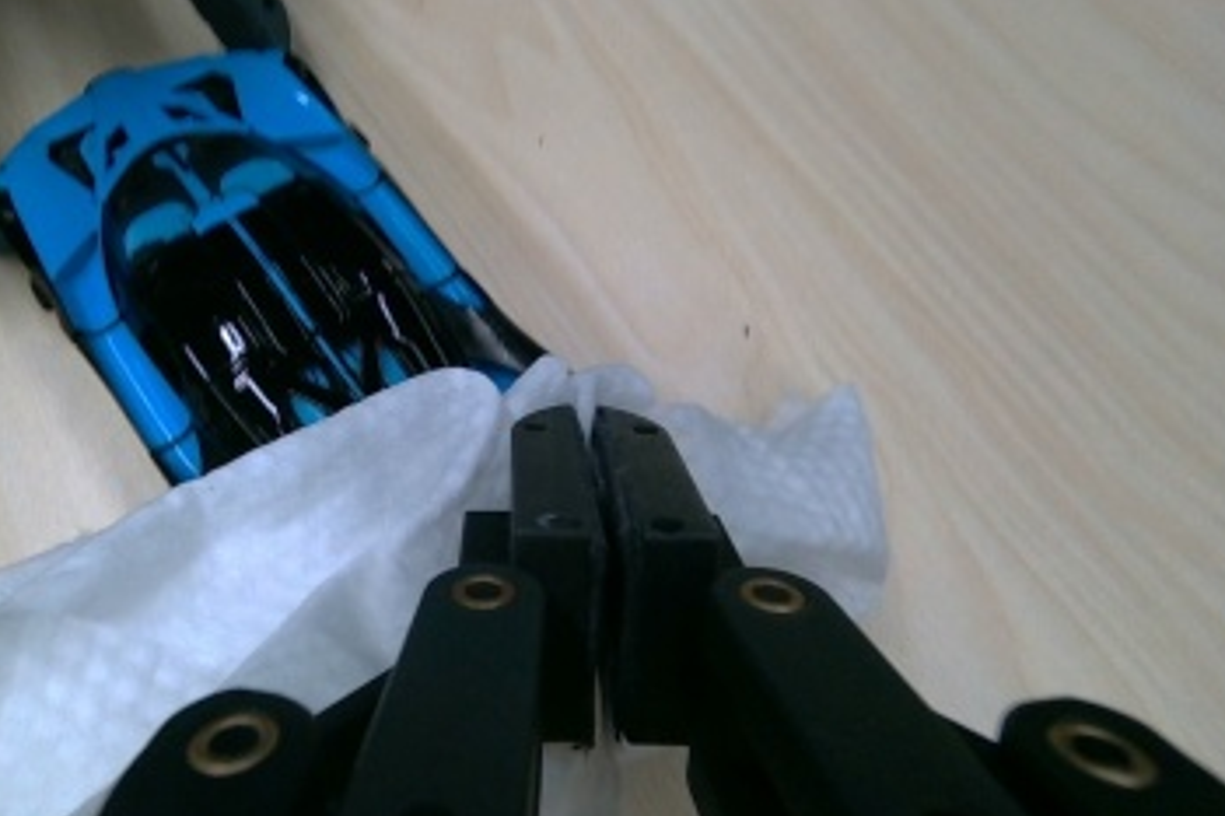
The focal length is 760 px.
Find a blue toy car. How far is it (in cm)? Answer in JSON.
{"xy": [253, 281], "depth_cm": 13.8}
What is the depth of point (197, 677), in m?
0.10
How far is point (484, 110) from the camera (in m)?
0.18
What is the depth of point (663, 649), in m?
0.07
